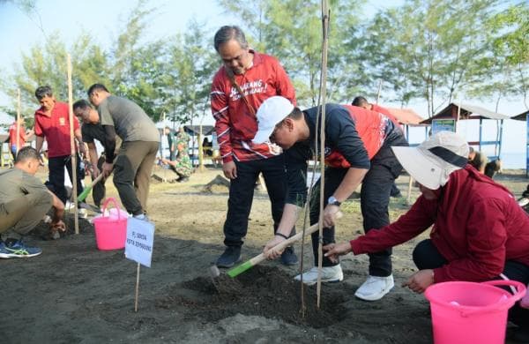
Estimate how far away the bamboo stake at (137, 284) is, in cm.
274.2
